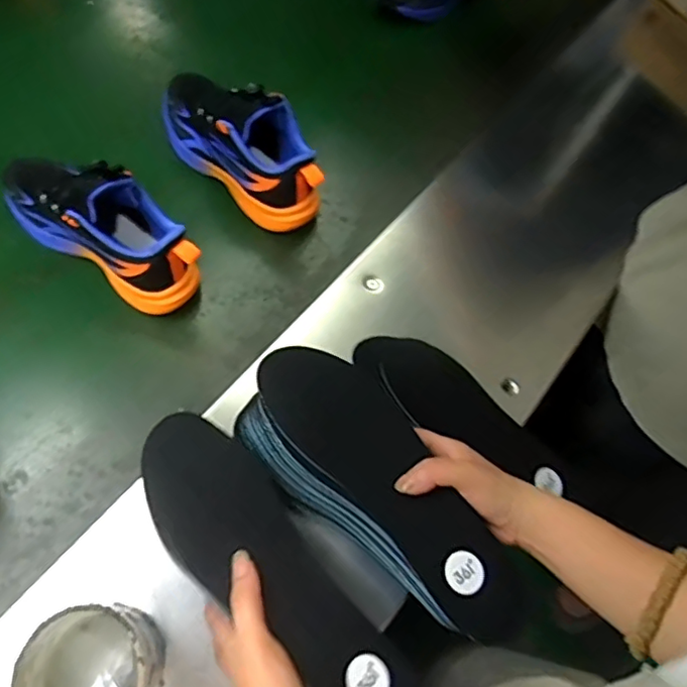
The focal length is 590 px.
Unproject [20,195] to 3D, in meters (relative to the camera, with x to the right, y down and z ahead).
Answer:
(-0.368, -0.168, 0.610)

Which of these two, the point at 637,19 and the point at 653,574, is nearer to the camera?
the point at 653,574

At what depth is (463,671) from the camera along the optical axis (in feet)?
1.91

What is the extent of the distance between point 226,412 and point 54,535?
0.618ft

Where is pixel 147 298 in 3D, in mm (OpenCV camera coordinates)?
(-214, -50, 614)

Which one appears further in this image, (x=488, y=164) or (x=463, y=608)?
(x=488, y=164)

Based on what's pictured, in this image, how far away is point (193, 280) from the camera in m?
0.63

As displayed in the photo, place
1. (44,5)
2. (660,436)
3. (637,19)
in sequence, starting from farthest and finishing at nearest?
1. (637,19)
2. (44,5)
3. (660,436)

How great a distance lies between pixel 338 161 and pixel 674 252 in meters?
1.02

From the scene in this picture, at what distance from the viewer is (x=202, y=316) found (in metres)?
0.64

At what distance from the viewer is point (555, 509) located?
0.47 meters

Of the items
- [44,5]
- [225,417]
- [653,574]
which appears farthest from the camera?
[44,5]

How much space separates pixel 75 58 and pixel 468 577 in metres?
1.01

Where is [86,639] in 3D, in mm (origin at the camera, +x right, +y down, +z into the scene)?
(-194, 218, 446)

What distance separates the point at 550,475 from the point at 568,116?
78.0cm

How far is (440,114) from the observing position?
126.2cm

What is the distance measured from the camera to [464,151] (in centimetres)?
134.4

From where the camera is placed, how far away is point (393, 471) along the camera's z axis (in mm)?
464

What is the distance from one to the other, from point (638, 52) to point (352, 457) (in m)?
0.99

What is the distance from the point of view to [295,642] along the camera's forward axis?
42.5 centimetres

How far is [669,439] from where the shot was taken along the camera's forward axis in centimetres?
61.2

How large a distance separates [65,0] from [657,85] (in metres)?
1.06

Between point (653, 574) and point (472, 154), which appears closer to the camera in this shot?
point (653, 574)
